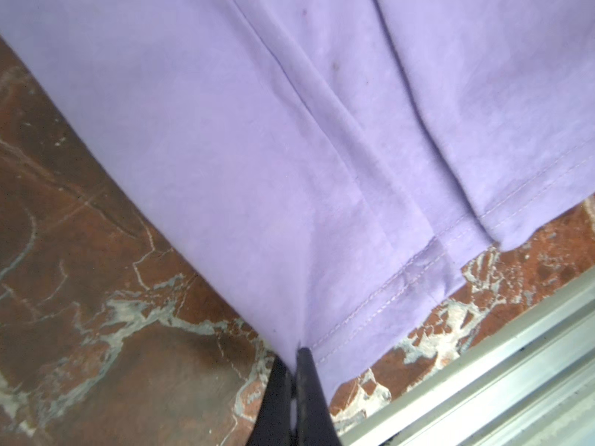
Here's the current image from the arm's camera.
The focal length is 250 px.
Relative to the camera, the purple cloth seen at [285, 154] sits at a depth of 104 mm.
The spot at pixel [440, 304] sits 138 mm from the camera.
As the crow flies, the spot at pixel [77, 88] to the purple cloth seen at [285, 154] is 83 mm.
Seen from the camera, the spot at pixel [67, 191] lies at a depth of 99 mm.
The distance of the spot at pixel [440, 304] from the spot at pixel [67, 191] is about 182 mm.
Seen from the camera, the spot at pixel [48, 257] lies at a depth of 99 mm.
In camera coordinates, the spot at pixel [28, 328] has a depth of 100 mm.
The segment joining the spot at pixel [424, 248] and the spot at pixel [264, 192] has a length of 78 mm.
